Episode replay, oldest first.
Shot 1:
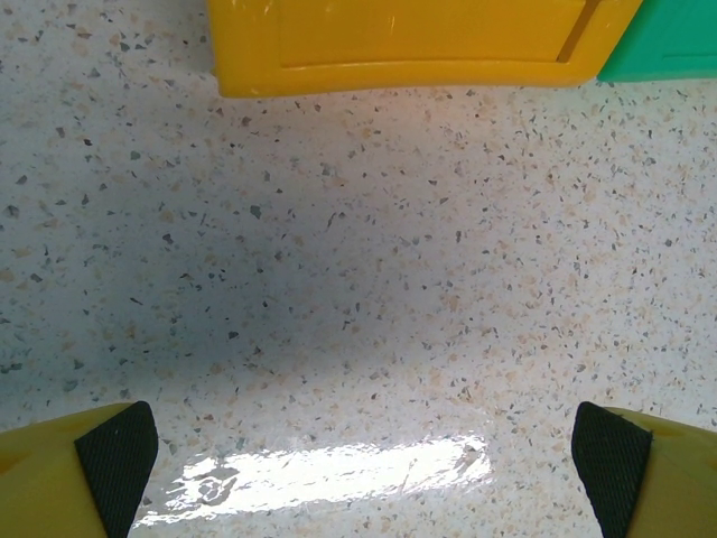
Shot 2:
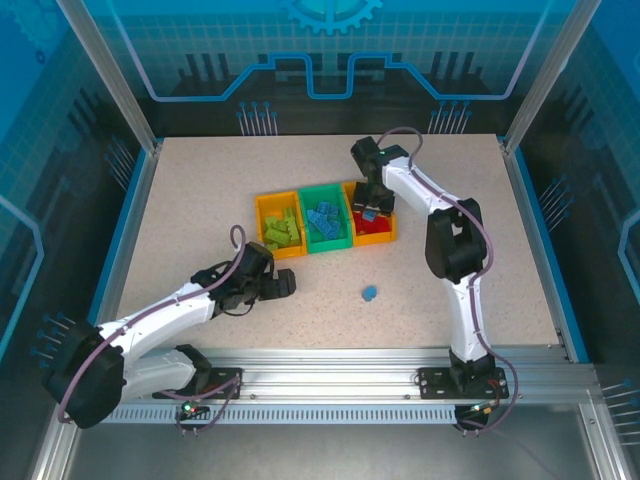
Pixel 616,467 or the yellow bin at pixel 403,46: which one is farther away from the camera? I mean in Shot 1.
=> The more distant is the yellow bin at pixel 403,46.
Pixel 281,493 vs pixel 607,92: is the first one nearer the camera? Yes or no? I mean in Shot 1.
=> yes
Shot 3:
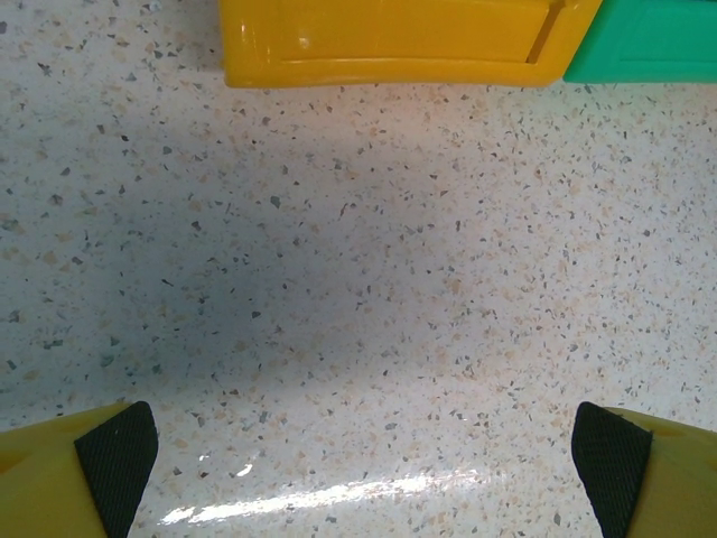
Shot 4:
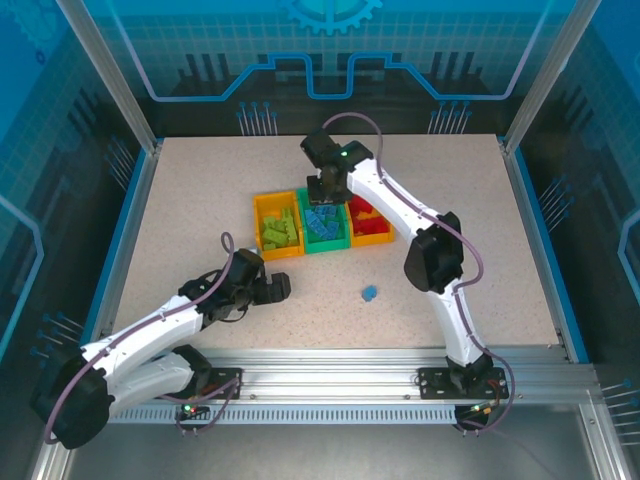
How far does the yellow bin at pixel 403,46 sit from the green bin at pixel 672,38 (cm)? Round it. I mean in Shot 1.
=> approx 9 cm
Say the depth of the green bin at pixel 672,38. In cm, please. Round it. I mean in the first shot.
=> Around 14 cm.
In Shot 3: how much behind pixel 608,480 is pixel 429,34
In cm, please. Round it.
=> About 5 cm further away.
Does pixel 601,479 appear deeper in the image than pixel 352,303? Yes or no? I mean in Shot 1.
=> no
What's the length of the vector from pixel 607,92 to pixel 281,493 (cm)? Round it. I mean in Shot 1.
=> Roughly 20 cm in a straight line.
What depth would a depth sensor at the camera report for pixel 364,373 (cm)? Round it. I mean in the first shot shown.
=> Depth: 15 cm.
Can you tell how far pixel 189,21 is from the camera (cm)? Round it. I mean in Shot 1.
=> The depth is 13 cm.
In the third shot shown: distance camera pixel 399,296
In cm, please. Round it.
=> It's roughly 17 cm from the lens.
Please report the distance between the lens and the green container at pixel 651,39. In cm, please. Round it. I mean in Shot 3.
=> I'd say 16 cm.
